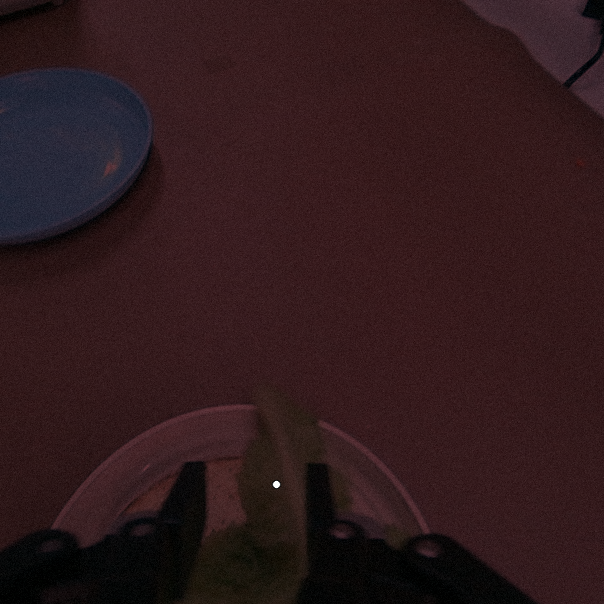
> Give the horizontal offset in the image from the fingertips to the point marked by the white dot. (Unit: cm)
Best guess: 0.5 centimeters to the right.
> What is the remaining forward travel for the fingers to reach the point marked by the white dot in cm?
The point marked by the white dot is 7.2 centimeters ahead.
